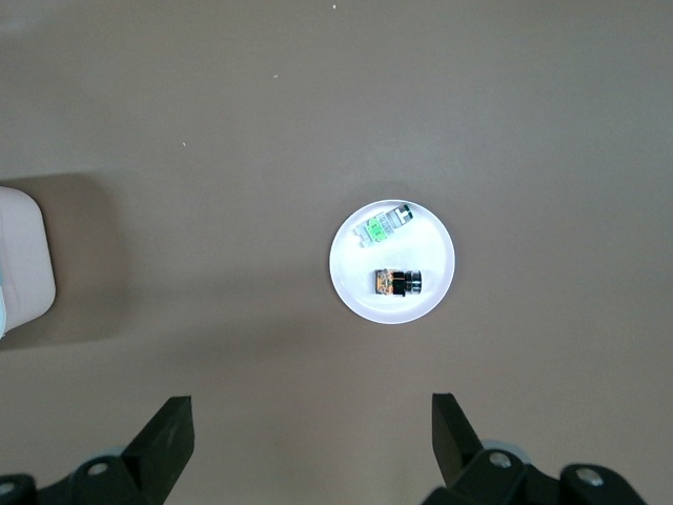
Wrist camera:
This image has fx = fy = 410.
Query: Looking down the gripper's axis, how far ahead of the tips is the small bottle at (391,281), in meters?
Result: 0.425 meters
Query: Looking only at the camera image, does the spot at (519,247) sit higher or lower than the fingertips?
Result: higher
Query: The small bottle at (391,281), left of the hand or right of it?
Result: right
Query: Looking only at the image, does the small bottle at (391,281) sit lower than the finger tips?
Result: no
